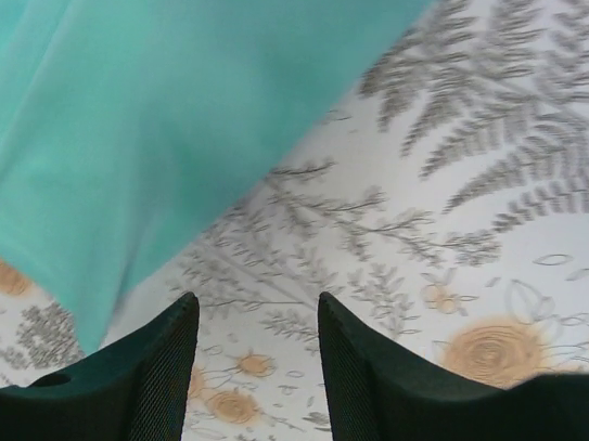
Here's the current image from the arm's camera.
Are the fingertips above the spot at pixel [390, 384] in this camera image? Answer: yes
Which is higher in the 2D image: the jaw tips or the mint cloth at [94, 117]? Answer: the mint cloth at [94, 117]
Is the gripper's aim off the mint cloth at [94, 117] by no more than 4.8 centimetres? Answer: no
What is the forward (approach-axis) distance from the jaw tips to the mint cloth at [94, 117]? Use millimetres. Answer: 73
